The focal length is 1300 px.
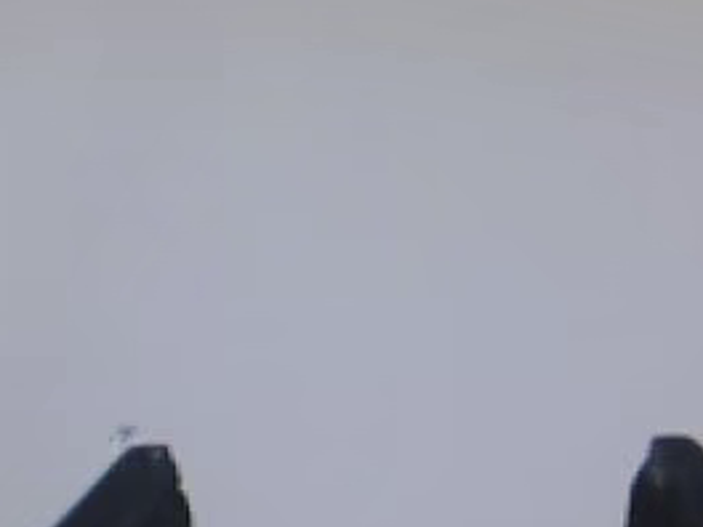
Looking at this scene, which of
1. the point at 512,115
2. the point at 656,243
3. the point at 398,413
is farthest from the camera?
the point at 512,115

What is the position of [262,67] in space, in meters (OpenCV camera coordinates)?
(-0.031, -0.069, 0.459)

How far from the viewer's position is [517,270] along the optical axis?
0.402 metres

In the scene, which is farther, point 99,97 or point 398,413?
point 99,97

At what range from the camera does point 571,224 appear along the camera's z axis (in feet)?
1.349

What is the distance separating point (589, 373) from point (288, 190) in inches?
4.57

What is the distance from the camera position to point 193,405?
15.01 inches

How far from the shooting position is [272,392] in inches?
15.06

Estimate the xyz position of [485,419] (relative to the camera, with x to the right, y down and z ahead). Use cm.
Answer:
(3.8, 4.4, 37.3)

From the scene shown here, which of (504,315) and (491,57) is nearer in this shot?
(504,315)

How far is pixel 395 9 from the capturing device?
473mm

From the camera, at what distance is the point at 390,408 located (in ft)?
1.236

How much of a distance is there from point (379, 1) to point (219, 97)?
0.072m

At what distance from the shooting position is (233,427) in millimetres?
376

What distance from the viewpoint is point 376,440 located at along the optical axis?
0.371 m

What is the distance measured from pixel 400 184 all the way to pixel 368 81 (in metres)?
0.049

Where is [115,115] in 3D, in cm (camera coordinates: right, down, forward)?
(-8.0, -5.1, 44.9)

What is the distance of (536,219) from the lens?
1.356 feet

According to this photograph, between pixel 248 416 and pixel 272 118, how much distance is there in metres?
0.115

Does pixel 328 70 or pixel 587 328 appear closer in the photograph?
pixel 587 328

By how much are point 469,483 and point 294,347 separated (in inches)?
2.67

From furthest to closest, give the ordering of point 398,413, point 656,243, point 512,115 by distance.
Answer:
point 512,115
point 656,243
point 398,413
